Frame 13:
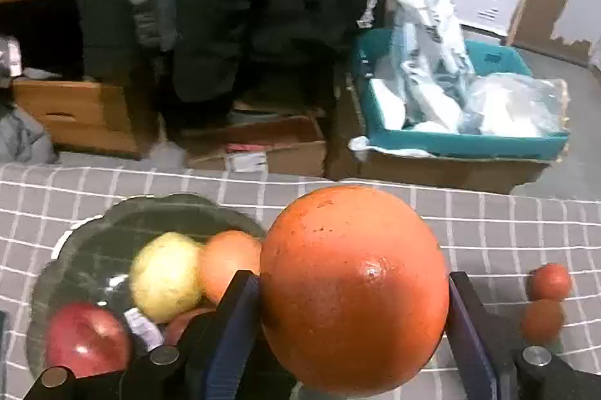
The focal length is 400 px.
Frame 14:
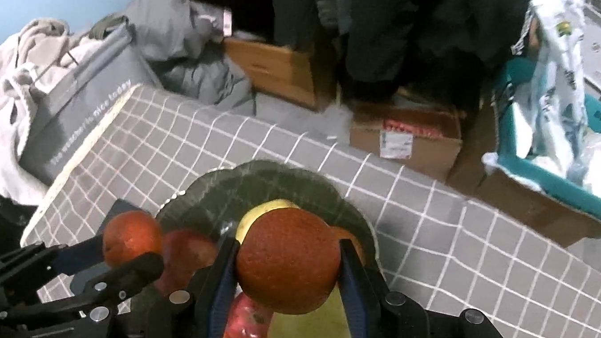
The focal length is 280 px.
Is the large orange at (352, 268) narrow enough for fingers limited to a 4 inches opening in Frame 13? yes
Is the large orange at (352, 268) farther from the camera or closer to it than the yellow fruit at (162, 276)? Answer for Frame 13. closer
